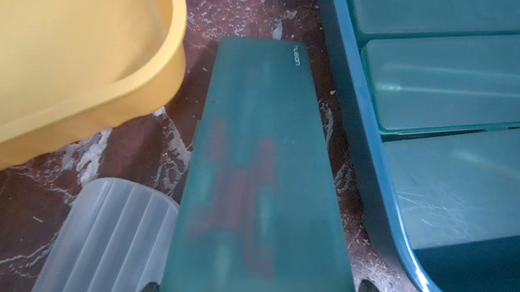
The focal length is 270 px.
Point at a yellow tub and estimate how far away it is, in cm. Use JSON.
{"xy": [30, 9], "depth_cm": 22.9}
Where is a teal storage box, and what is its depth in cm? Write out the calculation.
Pixel: (473, 83)
Edge pixels: (488, 36), (494, 127)
Size in pixels = √((494 − 488)² + (127 − 36)²) = 91 px
Actual size ≈ 7.2 cm
Depth = focal length × actual size ÷ size in pixels = 270 × 7.2 ÷ 91 = 21.4 cm
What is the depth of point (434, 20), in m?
0.22
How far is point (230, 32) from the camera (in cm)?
24.1
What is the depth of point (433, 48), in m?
0.21
